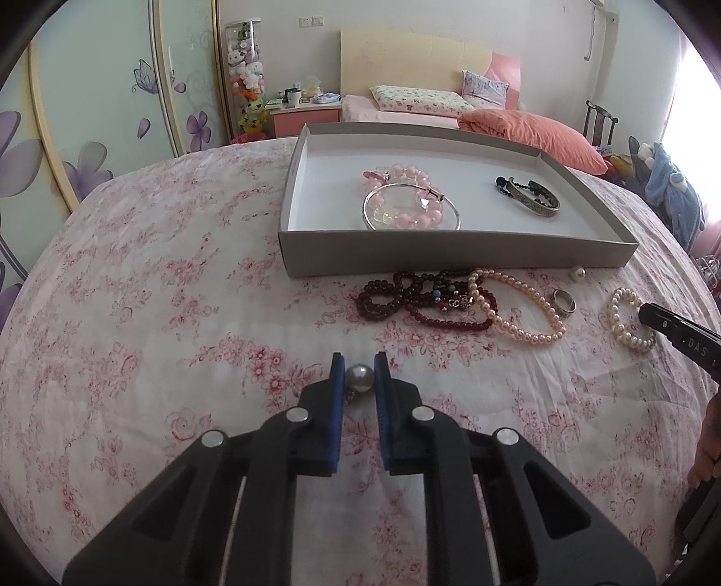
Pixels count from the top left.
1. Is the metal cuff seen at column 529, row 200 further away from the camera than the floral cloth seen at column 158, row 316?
Yes.
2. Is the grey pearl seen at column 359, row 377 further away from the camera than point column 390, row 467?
Yes.
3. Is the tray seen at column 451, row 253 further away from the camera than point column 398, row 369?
Yes.
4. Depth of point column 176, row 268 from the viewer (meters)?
0.168m.
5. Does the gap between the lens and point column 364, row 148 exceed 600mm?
No.
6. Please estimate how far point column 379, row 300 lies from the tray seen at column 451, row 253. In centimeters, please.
5.1cm.
